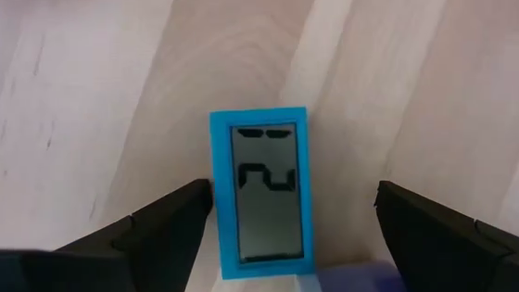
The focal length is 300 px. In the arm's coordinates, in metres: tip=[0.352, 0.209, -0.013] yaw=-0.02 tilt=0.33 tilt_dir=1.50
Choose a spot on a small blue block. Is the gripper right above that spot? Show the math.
Small blue block: at (259, 193)
Where the gripper would land: (290, 192)
Gap right in the image ≈ -0.011 m
Gap up in the image ≈ 0.002 m
Image right, in the arm's axes = (cos(yaw), sin(yaw)) = (cos(-0.02), sin(-0.02)) = (1.000, -0.020)
Image up, in the arm's axes = (-sin(yaw), cos(yaw)) = (0.020, 1.000)
Move = gap right × image right + gap up × image up = -0.011 × (1.000, -0.020) + 0.002 × (0.020, 1.000) = (-0.011, 0.002) m
Goal = tip + move = (0.352, 0.209) + (-0.011, 0.002) = (0.341, 0.211) m
Distance to move = √((-0.011)² + 0.002²) = 0.011 m
Lined up (within 0.02 m)? 0.011 < 0.02, so yes
